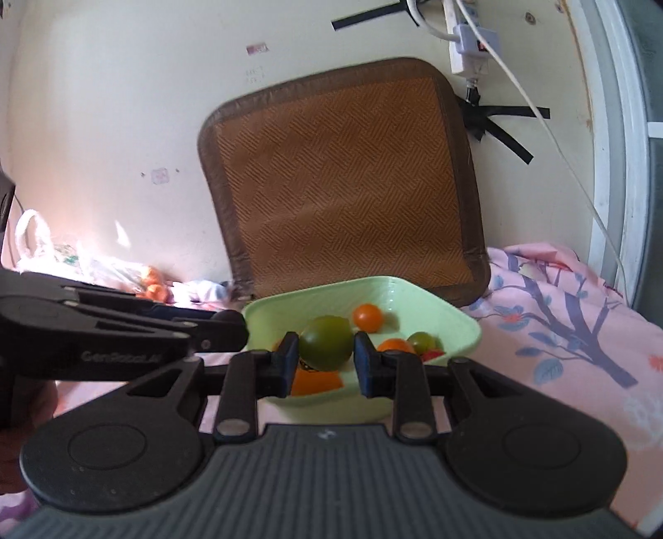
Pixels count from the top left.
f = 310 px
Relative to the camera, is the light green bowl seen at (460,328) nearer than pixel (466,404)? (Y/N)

N

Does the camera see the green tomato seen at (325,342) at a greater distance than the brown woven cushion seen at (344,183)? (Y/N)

N

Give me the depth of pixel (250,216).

Somewhere near 44.3 centimeters.

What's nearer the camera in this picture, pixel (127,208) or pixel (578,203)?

That would be pixel (578,203).

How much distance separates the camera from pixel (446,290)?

Maybe 38.4 centimeters.

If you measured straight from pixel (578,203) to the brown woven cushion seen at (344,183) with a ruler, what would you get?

About 40.2 centimeters, straight-line.

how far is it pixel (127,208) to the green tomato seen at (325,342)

I get 51.3 centimeters.

